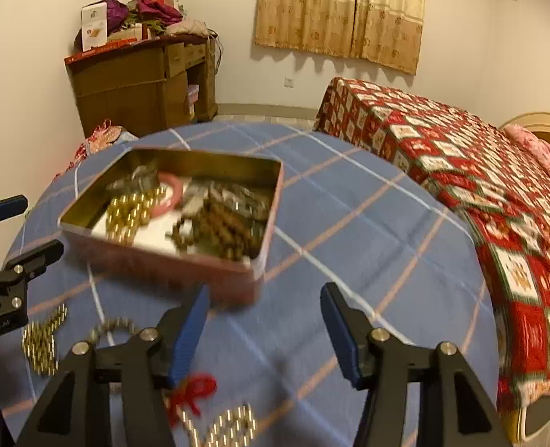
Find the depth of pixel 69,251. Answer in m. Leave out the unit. 0.193
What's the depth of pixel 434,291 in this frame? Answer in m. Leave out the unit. 0.194
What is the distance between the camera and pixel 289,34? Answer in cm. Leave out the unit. 161.3
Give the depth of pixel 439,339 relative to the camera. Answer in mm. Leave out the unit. 158
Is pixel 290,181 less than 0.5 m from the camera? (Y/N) Y
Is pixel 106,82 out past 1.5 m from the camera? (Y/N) N
